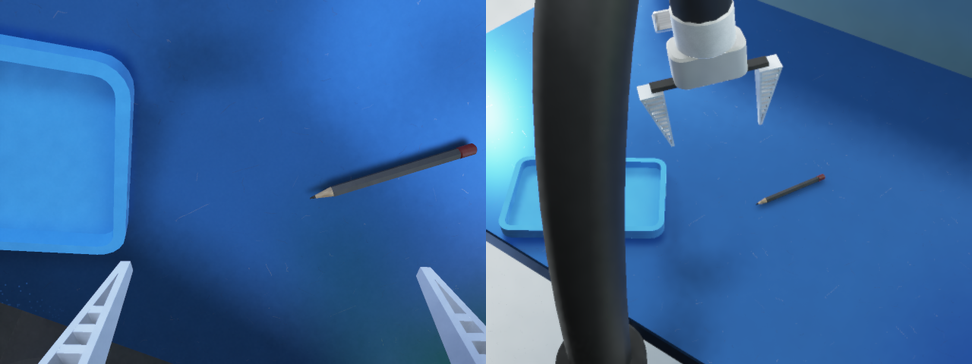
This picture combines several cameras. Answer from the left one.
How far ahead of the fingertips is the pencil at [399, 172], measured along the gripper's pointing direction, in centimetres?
10.6

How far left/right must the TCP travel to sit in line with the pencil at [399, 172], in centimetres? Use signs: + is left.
-9.1

